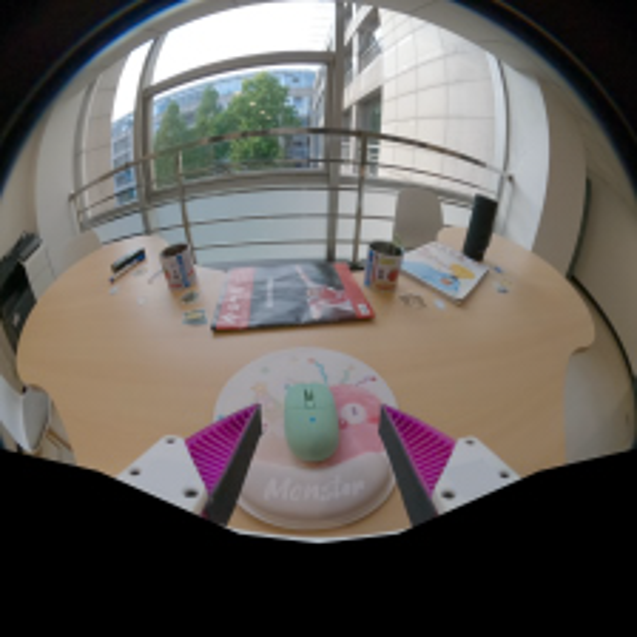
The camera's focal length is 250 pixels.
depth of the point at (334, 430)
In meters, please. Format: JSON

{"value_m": 0.238}

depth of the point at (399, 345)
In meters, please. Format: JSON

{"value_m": 0.385}

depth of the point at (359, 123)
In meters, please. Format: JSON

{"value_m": 1.351}

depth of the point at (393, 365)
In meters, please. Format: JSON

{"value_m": 0.355}

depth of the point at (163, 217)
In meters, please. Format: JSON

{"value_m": 1.628}

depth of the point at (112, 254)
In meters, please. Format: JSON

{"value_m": 0.696}

